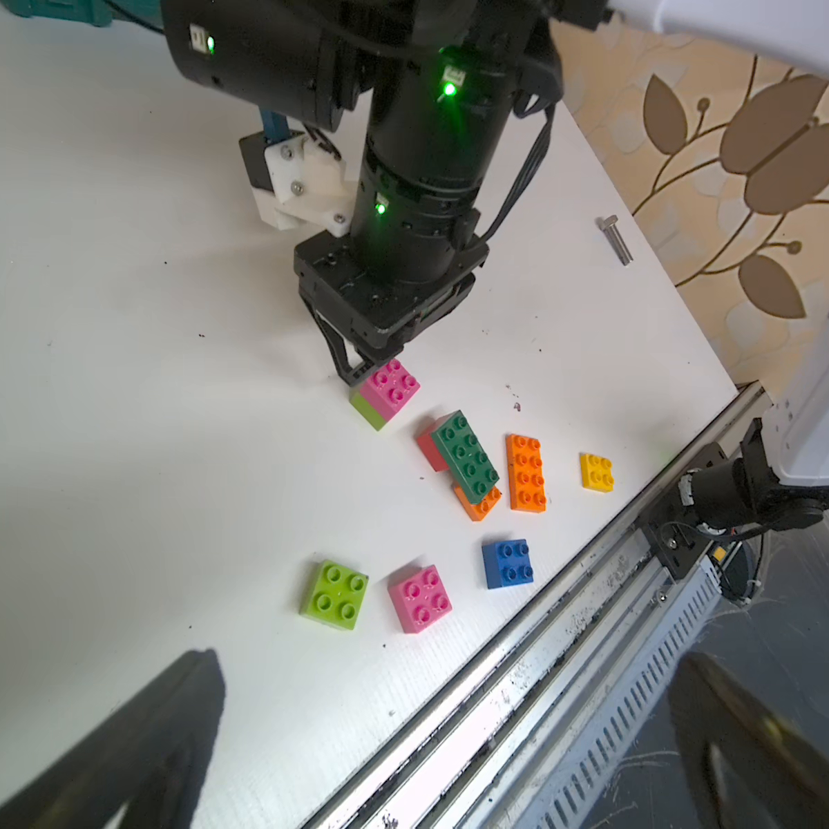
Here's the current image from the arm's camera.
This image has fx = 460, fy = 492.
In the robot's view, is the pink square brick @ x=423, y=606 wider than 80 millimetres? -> no
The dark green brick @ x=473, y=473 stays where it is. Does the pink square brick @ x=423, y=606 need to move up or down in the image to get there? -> up
